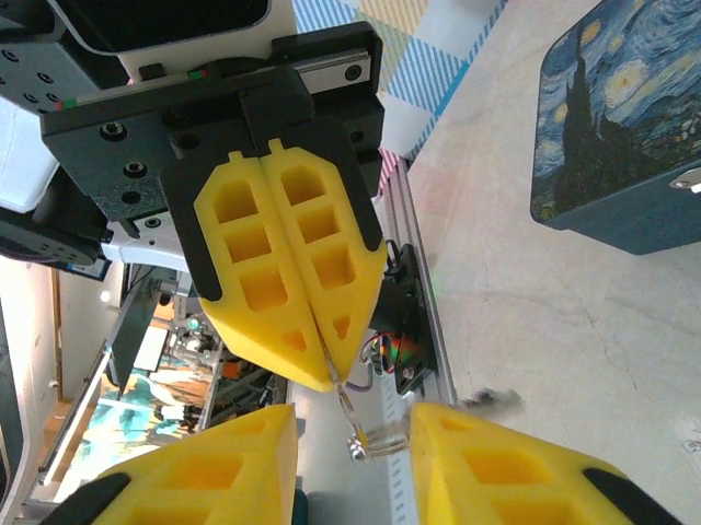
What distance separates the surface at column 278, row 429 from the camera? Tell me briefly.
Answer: 7.7 centimeters from the camera.
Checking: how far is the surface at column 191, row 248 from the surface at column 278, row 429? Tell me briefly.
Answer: Roughly 5.1 centimeters.
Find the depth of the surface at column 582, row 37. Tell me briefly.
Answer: The surface at column 582, row 37 sits about 24.9 centimeters away.
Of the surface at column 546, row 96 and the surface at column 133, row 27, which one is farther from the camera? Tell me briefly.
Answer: I think the surface at column 546, row 96.
